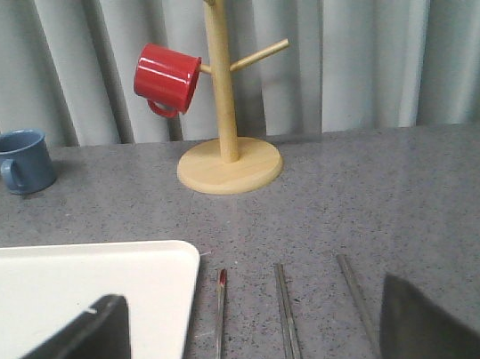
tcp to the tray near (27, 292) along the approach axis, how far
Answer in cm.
27.1 cm
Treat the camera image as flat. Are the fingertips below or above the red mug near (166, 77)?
below
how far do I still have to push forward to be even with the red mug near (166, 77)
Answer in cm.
43.7 cm
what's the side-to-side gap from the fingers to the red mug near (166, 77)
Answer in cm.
10.4 cm left
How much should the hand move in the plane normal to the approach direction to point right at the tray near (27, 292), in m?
0.220 m left and 0.161 m down
